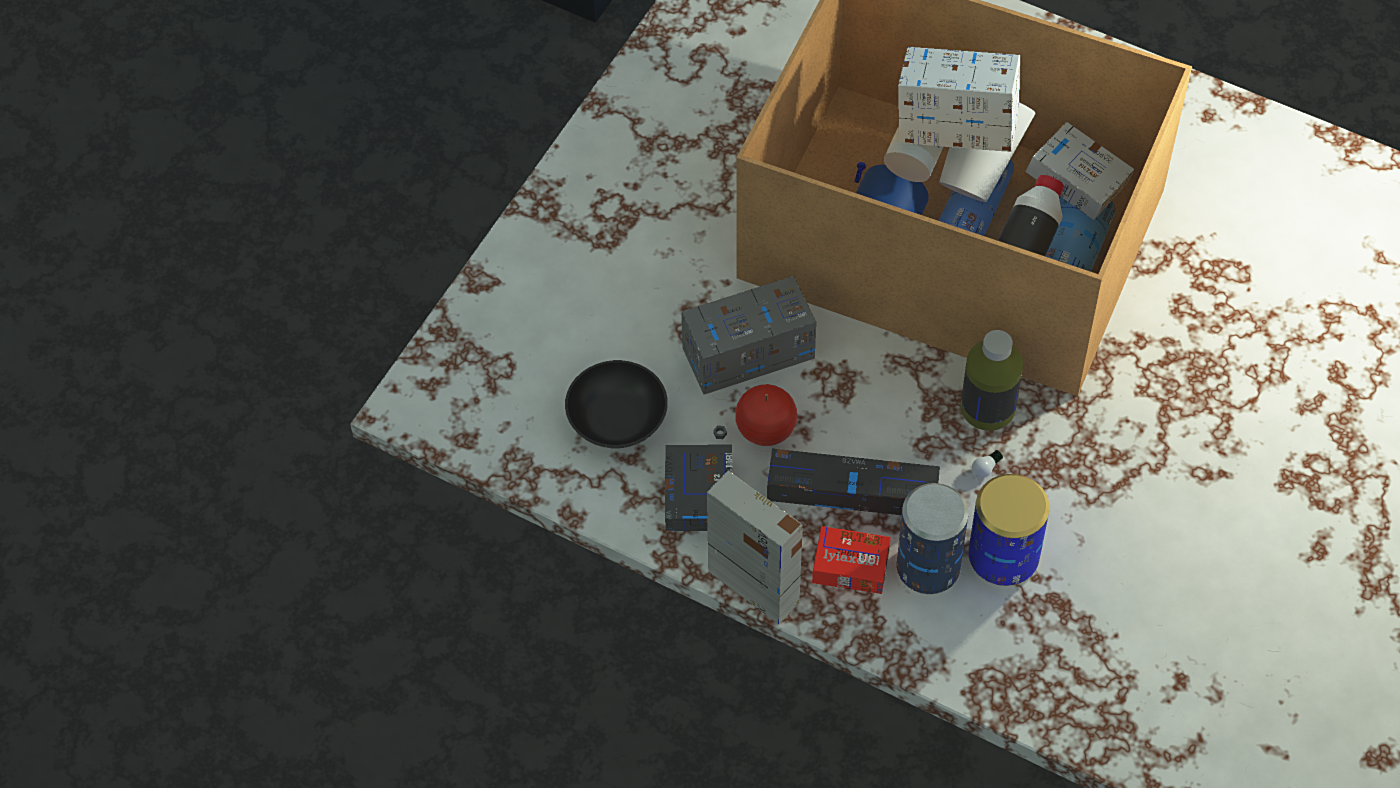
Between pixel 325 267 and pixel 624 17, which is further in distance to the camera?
pixel 624 17

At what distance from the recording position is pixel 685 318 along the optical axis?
9.303ft

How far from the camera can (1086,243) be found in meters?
2.895

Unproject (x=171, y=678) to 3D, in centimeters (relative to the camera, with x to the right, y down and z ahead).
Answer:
(-71.8, 38.7, 360.5)

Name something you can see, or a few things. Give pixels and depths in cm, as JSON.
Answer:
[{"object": "box", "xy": [1081, 170], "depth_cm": 289.9}, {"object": "can", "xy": [932, 538], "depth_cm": 263.6}]

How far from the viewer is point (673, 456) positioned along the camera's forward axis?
2.796 m

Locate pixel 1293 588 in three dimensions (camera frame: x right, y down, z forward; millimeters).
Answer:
(612, 201, 2736)

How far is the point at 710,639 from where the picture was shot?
362.8 centimetres

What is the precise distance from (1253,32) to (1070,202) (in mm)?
1416

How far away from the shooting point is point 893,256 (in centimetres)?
279.4

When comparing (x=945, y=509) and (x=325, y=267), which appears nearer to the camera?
(x=945, y=509)

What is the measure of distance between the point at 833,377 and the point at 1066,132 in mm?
378

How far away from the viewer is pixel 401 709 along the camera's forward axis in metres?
3.577

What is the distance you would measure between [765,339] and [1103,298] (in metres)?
0.358

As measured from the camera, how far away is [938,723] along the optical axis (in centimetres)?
355.7

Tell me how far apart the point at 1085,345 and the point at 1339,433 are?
0.299 metres

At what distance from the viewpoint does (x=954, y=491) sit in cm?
266.1
